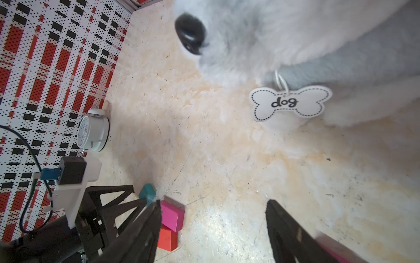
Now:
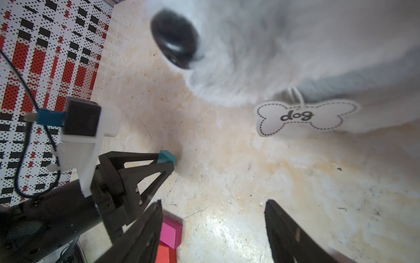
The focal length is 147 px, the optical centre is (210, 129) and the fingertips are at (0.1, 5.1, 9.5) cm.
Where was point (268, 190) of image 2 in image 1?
[264, 179]
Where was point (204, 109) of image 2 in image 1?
[210, 106]
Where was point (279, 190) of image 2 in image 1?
[274, 178]
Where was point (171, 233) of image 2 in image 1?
[173, 217]
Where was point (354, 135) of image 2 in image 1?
[341, 129]
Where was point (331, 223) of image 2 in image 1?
[319, 208]
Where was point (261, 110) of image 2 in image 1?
[254, 96]
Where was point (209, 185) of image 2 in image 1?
[211, 175]
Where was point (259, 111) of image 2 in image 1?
[253, 97]
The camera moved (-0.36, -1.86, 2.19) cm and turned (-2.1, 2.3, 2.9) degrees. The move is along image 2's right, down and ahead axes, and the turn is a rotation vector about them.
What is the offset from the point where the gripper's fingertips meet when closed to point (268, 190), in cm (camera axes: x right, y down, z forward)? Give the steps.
Match in image 1: (264, 179)
Lens distortion: small
With the camera's turn undone = (264, 179) rotated by (2.1, -2.3, -2.9) degrees = (259, 170)
Disparity in y = 170 - 190 = -20 px
Pixels from centre = 170 - 129 = 41 px
Depth = (focal length * move down - pixels from centre * move ahead) / disparity = (147 * (-1.86) - 41 * 2.19) / (-20) = (-273.42 - 89.79) / (-20) = -363.21 / (-20) = 18.2 cm
Right of the camera ≈ 7.1 cm
Down from the camera ≈ 6.9 cm
From the fingertips = (right, down, depth) - fingertips = (7.1, 6.9, 18.2) - (0.1, 5.1, 9.5) = (7.0, 1.8, 8.7) cm
If I closed now, would that point be between the fingertips? no
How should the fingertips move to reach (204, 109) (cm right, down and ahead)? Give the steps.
Match in image 1: (210, 106)
Lens distortion: small
With the camera's turn undone = (210, 106) rotated by (2.1, -2.3, -2.9) degrees = (203, 101)
Disparity in y = 101 - 109 = -8 px, too small to triangulate
Depth by eye ≈ 25.0 cm
Right of the camera ≈ -1.0 cm
Down from the camera ≈ -3.1 cm
From the fingertips = (right, down, depth) - fingertips = (-1.0, -3.1, 25.0) - (0.1, 5.1, 9.5) = (-1.1, -8.2, 15.5) cm
If I closed now, would that point be between the fingertips? no
